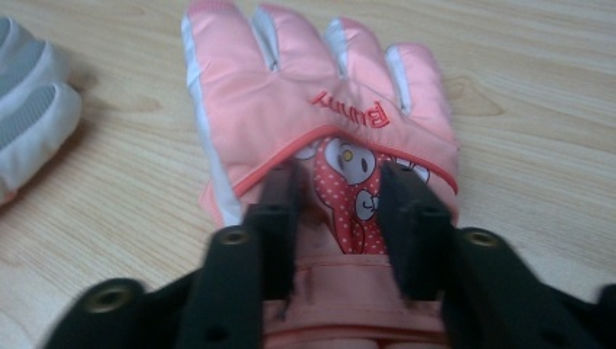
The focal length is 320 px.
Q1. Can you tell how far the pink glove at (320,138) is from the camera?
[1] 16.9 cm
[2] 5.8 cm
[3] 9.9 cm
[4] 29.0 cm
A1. 3

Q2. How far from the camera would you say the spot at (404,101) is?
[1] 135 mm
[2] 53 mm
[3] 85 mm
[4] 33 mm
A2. 1

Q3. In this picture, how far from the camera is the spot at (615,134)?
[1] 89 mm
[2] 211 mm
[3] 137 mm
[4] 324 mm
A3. 3

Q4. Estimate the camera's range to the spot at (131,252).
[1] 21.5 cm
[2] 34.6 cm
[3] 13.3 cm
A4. 3

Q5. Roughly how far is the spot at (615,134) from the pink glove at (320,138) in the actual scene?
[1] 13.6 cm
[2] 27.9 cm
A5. 1

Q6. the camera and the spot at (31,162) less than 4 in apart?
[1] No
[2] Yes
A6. 1

